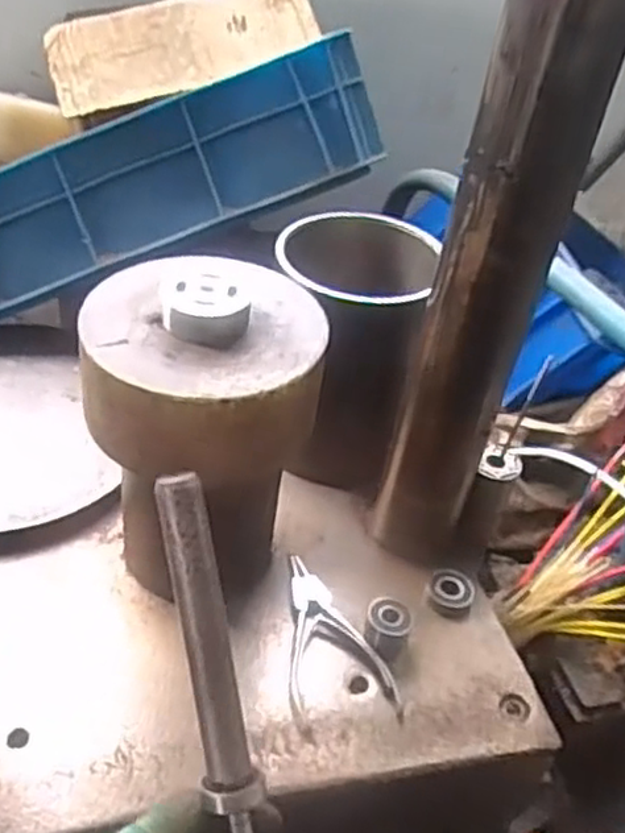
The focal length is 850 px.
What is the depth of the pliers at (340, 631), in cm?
59.0
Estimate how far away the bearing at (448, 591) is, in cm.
62.6
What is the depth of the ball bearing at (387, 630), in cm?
58.8
